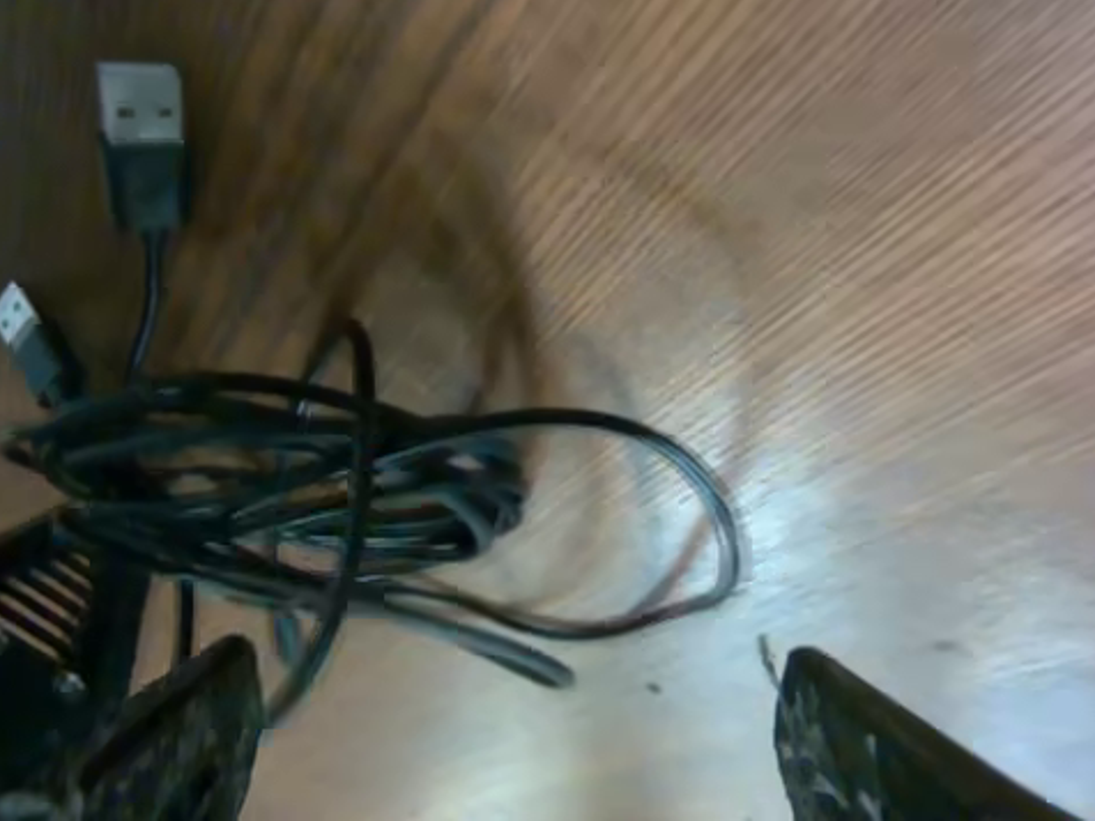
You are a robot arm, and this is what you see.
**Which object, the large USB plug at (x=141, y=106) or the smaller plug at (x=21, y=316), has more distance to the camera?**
the smaller plug

